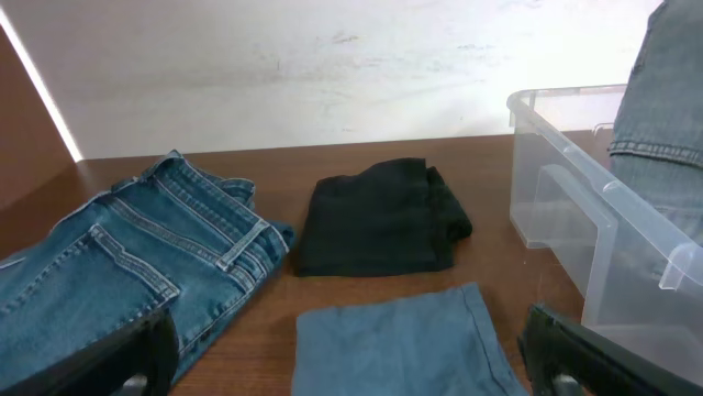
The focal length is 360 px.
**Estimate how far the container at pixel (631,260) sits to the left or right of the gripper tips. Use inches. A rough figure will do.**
Right: 7 in

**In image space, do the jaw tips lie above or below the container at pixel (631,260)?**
Below

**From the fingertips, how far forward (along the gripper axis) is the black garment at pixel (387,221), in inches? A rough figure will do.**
11 in

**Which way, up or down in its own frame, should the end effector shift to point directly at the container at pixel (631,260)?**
Down

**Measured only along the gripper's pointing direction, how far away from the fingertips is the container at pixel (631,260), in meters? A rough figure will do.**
0.11 m

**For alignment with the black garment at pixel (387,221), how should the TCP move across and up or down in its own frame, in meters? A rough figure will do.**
Right: 0.04 m; down: 0.12 m

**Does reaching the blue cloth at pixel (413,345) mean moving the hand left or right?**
Right

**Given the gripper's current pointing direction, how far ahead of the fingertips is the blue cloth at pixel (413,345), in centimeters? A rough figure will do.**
10 cm

